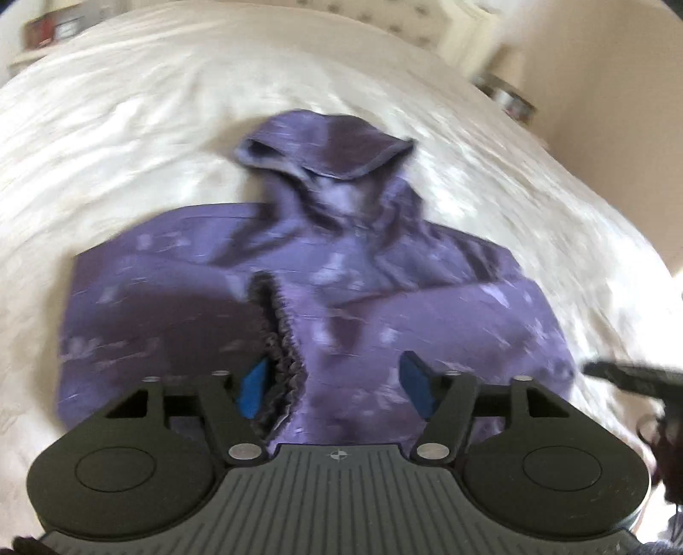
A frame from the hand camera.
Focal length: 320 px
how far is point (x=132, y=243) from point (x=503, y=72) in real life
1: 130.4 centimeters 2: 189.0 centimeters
2

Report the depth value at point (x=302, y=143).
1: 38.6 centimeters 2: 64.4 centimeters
1

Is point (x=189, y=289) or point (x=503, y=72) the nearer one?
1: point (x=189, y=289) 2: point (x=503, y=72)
1

